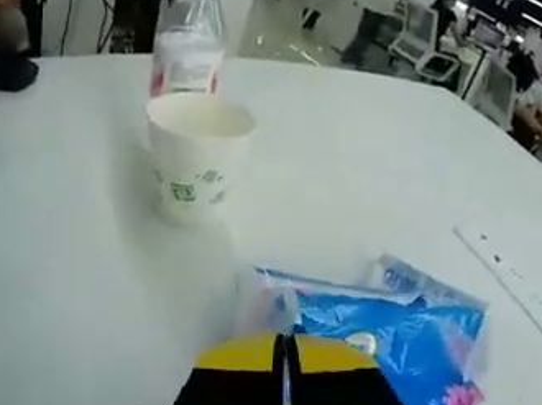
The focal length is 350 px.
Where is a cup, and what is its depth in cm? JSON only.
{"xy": [215, 154], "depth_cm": 21.8}
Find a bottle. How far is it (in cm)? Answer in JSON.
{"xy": [189, 40], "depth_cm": 24.0}
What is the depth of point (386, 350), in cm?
13.5
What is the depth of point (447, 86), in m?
2.758
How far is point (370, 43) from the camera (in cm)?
333.0
